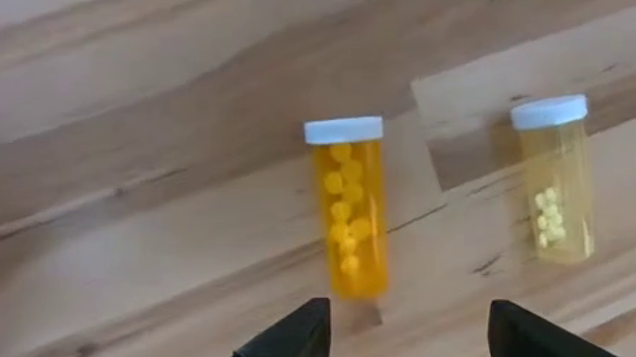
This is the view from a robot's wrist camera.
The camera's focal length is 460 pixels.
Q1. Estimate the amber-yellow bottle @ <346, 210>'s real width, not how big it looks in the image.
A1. 2.3 centimetres.

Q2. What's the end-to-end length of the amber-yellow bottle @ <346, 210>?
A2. 6.4 centimetres.

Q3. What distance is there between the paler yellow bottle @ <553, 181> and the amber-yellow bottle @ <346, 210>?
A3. 8.8 centimetres.

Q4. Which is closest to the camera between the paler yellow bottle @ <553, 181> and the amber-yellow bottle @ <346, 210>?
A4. The amber-yellow bottle.

